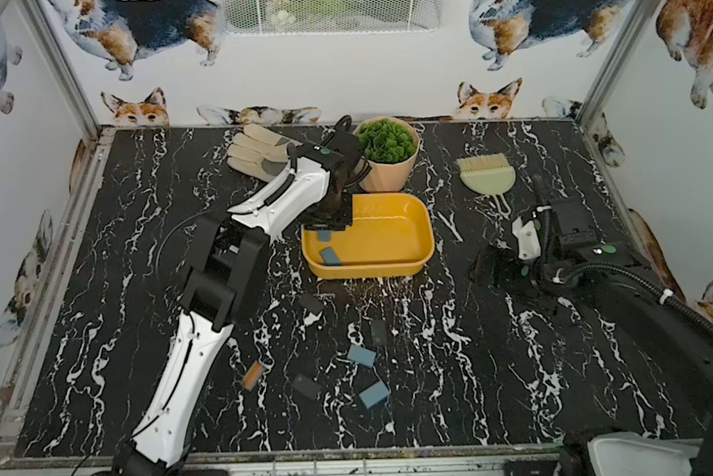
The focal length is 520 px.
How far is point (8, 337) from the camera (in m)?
0.94
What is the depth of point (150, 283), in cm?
98.0
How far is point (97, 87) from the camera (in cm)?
117.4
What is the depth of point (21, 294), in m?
0.98
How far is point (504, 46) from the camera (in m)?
1.13
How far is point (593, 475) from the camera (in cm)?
64.9
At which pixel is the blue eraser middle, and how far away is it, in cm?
(360, 355), 89.1 cm
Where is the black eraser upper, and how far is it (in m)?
(308, 300), 0.960 m
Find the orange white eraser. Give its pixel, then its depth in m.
(253, 374), 0.865 m
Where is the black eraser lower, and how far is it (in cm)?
(302, 384), 85.6 cm
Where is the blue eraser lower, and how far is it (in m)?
(377, 392), 0.849 m
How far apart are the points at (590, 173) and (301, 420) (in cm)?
80.4
